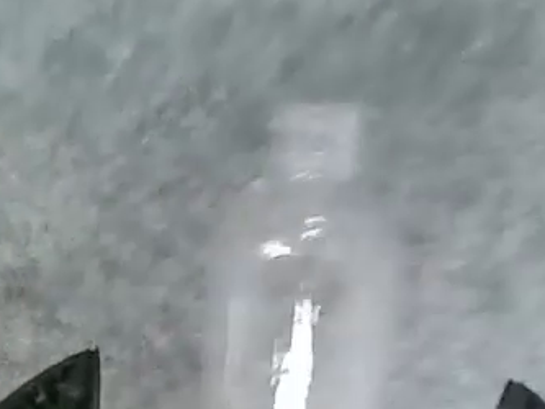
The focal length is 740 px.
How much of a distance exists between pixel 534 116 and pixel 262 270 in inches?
3.10

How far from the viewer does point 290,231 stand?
18.5cm

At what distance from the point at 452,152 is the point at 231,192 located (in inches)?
2.26

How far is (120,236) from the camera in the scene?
0.172 meters

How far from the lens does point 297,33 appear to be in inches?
6.89

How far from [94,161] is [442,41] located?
0.088 m

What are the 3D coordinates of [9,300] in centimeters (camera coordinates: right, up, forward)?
(-6.2, -2.2, 16.8)

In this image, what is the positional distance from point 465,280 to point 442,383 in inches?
1.18

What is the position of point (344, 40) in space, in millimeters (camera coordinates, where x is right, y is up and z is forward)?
(16, 38, 179)

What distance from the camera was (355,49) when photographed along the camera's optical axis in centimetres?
18.0

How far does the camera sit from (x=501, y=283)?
0.205 meters

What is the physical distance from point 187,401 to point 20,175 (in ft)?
0.234

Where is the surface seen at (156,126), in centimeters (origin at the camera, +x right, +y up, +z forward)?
(-2.7, 1.8, 17.0)

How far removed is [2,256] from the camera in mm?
165

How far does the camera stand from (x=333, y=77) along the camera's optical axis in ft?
0.590

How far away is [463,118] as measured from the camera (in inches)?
7.56

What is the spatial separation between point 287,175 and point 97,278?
52 millimetres

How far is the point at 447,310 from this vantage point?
0.665ft
